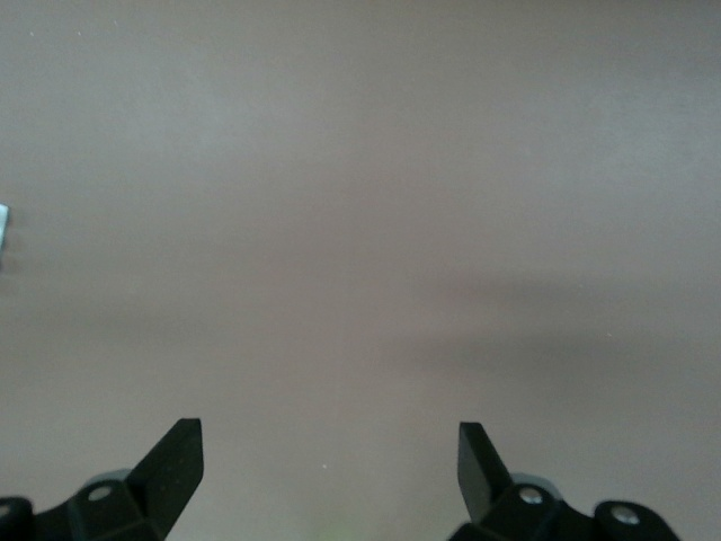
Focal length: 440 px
Out of the point at column 397, row 506 and the point at column 702, row 135, the one further from the camera is the point at column 397, row 506.
The estimated depth of the point at column 195, row 229 from the camera is 54.5 cm.
The camera's distance to the point at column 99, row 165 comes out to 53.0 cm.
